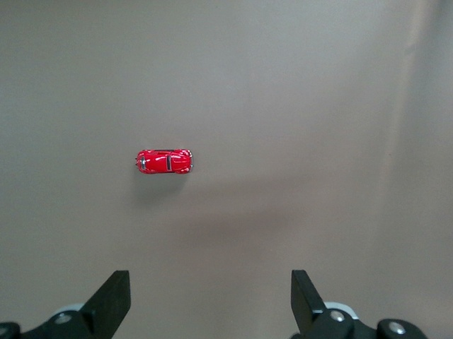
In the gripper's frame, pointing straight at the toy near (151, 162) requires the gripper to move up.
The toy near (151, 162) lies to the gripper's left.
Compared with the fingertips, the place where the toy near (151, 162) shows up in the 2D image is higher.
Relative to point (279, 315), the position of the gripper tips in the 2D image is higher.
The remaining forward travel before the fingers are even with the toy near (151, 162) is 0.342 m.
